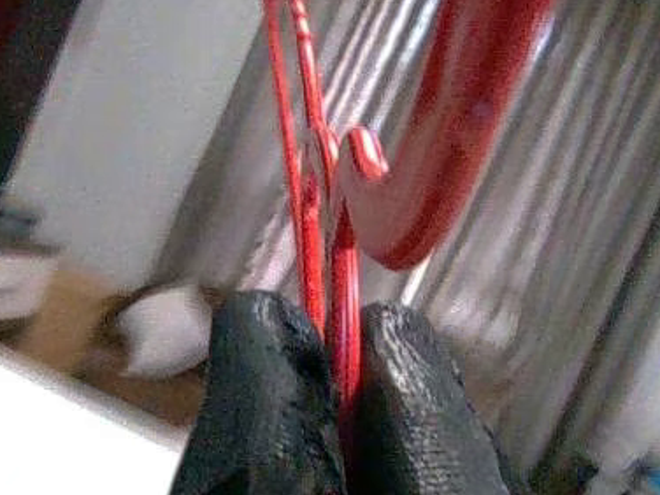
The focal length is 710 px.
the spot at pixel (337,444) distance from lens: 0.07 meters.
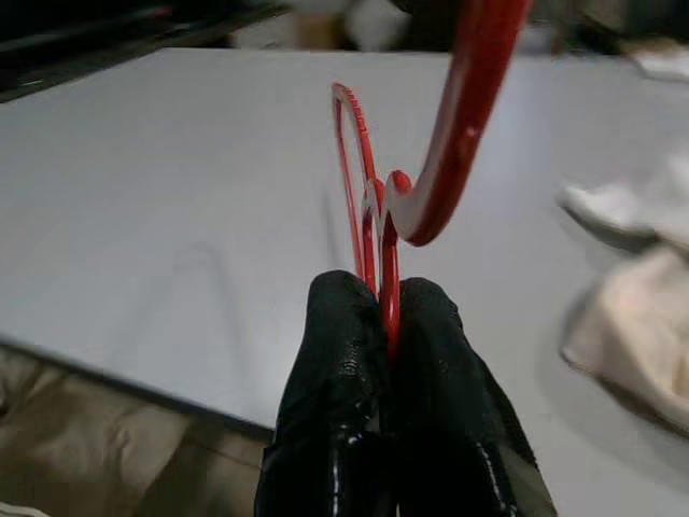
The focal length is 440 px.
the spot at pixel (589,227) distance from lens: 0.29 meters.
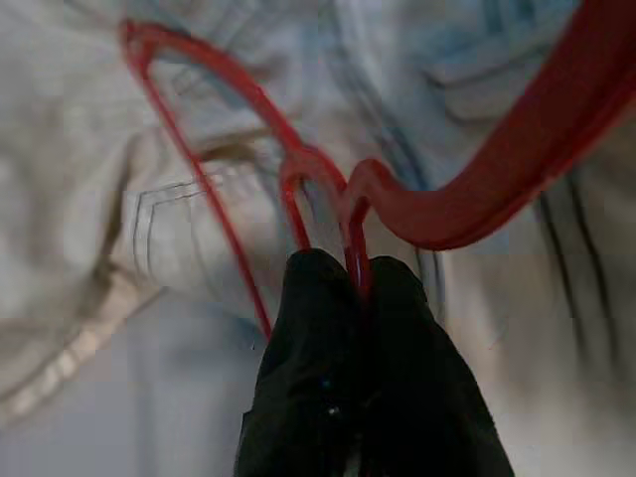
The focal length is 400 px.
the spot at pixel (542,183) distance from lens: 0.06 meters.
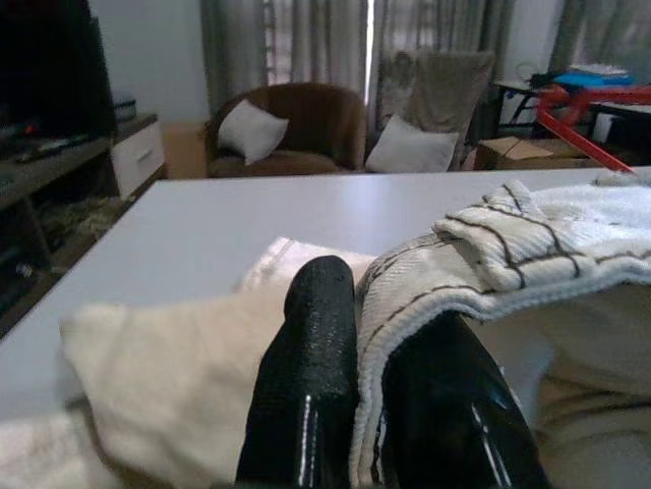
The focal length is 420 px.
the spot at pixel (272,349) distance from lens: 0.06 meters.
